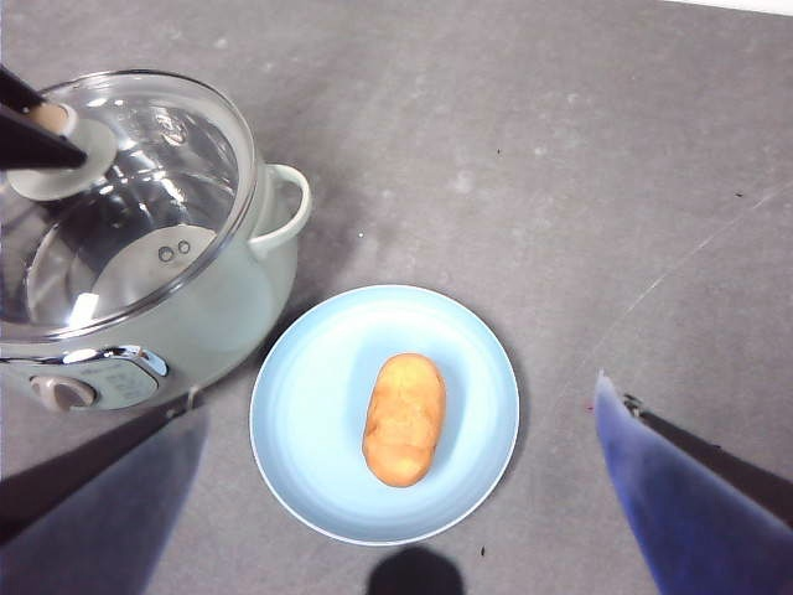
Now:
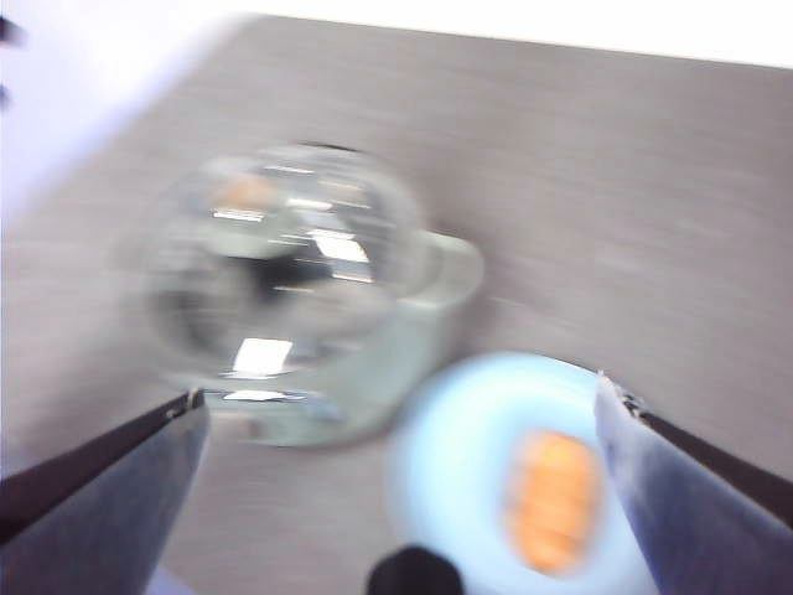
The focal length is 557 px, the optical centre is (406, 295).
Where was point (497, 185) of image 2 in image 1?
[343, 120]
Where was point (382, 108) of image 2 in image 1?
[214, 34]
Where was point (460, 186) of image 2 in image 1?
[304, 121]
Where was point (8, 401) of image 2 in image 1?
out of view
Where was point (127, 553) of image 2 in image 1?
on the gripper
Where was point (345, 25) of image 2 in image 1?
out of view
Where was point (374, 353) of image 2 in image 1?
[210, 299]
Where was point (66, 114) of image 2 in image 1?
out of view
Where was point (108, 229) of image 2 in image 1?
out of view
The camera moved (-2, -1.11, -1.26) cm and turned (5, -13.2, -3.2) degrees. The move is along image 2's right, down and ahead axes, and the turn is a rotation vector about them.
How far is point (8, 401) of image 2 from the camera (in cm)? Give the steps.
Match in image 1: out of view, so can't triangulate
Estimated depth: about 58.8 cm
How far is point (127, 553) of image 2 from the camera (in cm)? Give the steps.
Match in image 1: it moves with the camera, so can't triangulate
Estimated depth: about 5.2 cm
